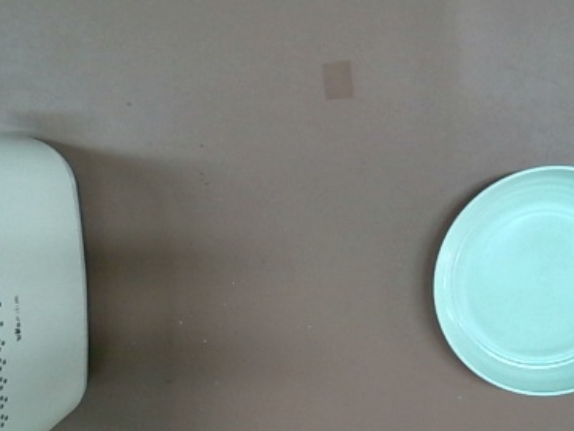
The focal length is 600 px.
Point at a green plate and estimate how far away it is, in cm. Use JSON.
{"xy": [551, 264], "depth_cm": 52.0}
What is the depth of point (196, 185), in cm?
51.4
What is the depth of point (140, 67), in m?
0.496
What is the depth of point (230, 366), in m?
0.543
